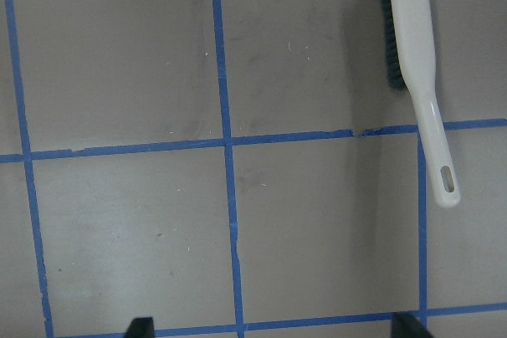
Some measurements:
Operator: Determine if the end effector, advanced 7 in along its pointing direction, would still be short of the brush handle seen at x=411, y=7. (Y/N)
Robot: Y.
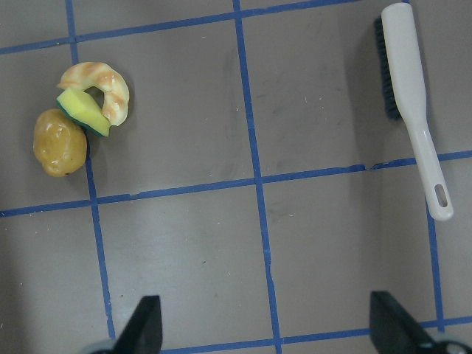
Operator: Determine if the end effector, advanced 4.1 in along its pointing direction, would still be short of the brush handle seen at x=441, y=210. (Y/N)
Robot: Y.
